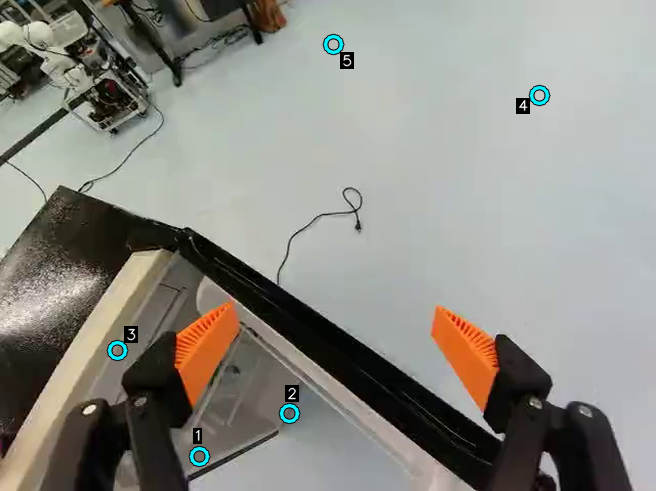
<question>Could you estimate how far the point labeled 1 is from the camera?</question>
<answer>0.589 m</answer>
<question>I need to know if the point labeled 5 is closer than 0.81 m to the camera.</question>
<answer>no</answer>
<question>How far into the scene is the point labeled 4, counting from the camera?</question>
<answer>1.315 m</answer>
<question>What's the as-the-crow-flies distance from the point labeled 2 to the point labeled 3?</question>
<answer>0.749 m</answer>
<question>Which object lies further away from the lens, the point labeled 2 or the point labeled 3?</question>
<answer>the point labeled 2</answer>
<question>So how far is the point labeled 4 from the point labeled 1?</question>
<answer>2.122 m</answer>
